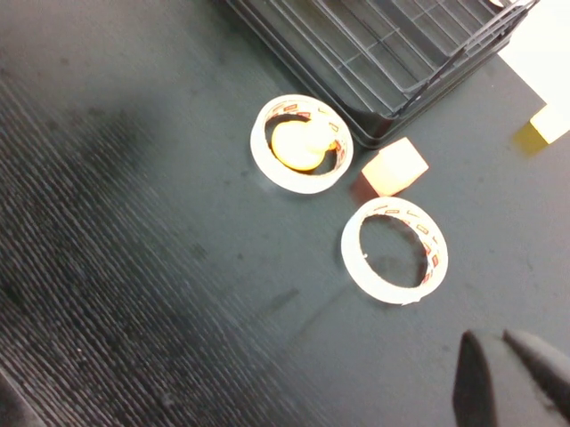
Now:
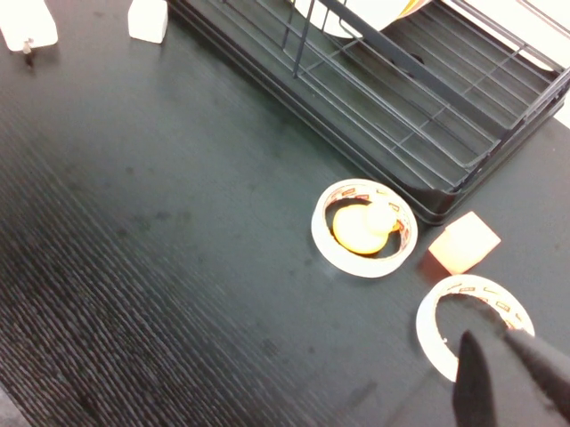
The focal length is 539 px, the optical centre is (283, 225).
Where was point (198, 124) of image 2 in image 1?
[140, 19]
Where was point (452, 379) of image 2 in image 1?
[368, 291]
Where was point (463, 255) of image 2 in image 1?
[392, 179]
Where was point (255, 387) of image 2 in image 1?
[182, 287]
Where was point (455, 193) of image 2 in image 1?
[393, 118]
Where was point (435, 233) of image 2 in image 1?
[369, 156]
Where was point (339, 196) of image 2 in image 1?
[281, 111]
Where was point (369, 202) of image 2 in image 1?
[309, 119]
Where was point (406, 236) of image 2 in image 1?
[342, 156]
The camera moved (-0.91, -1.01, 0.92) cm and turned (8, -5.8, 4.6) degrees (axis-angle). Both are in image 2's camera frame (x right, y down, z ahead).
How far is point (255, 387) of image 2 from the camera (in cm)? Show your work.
In image 1: (182, 287)
Lens distortion: small
Corrected for the turn = (182, 287) rotated by (-8, 5.8, -4.6) degrees = (244, 370)
Disparity in y = 370 - 387 = -17 px
Pixels from centre = 370 - 225 = 145 px
Depth = (focal length × move down - pixels from centre × move ahead) / disparity = (539 × (-1.01) - 145 × 0.92) / (-17) = (-544.39 - 133.4) / (-17) = -677.79 / (-17) = 39.9 cm
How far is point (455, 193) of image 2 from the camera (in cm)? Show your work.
In image 1: (393, 118)
Lens distortion: small
Corrected for the turn = (393, 118) rotated by (-8, 5.8, -4.6) degrees = (442, 182)
Disparity in x = 442 - 455 = -13 px
Pixels from centre = 442 - 283 = 159 px
Depth = (focal length × move right - pixels from centre × move ahead) / disparity = (539 × (-0.91) - 159 × 0.92) / (-13) = (-490.49 - 146.28) / (-13) = -636.77 / (-13) = 49.0 cm
